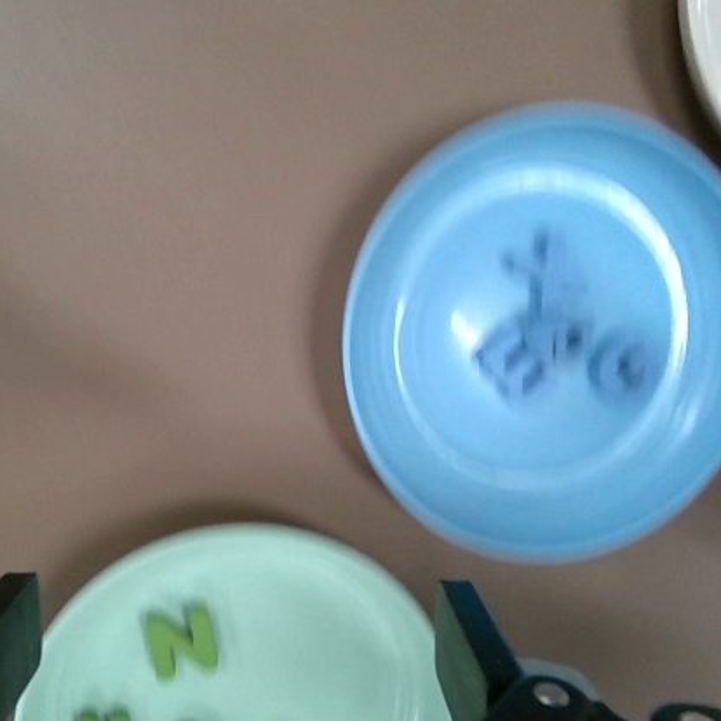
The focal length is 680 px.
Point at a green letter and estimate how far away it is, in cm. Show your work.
Position in the image: (169, 640)
Endpoints: (149, 648), (214, 635)
Size in the image = √((214 - 149)² + (648 - 635)²) = 66 px
Physical size ≈ 3.0 cm
Depth = focal length × physical size / size in the image = 680 × 3.0 / 66 = 30.9 cm
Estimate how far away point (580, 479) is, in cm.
31.7
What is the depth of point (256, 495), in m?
0.315
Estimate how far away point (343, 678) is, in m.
0.319
